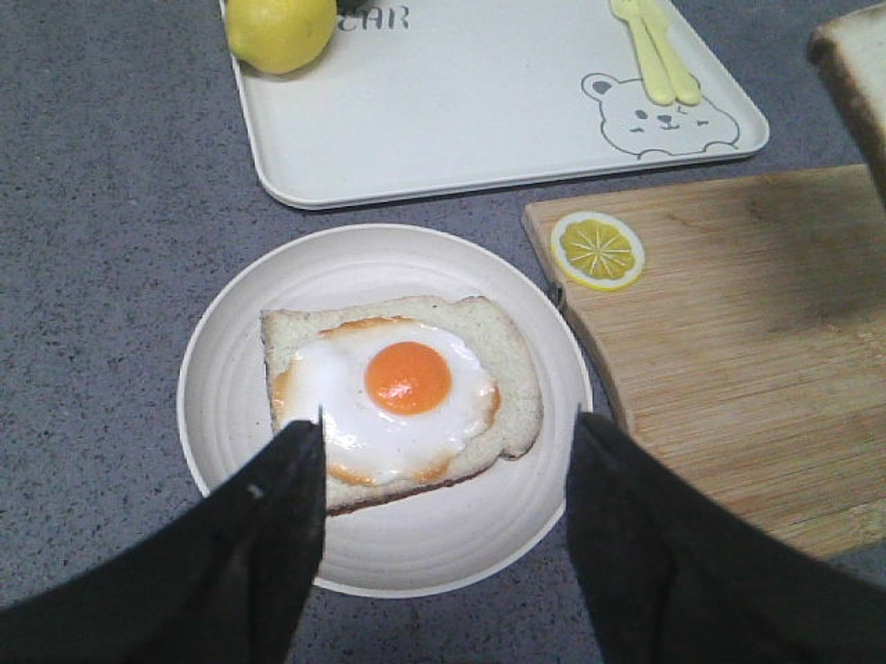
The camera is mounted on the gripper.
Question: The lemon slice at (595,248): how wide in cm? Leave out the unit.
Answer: 5.8

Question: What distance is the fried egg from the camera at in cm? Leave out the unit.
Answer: 32.5

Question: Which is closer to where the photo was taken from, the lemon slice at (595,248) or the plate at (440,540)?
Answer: plate

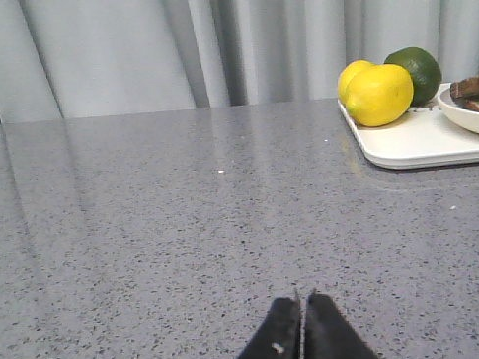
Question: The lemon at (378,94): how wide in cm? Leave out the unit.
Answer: 7.2

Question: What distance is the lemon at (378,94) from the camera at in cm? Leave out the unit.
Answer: 49.5

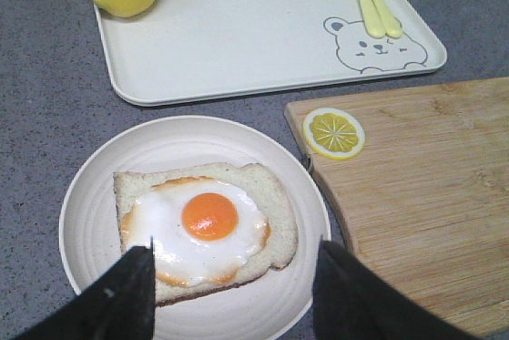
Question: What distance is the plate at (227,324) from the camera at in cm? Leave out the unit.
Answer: 31.2

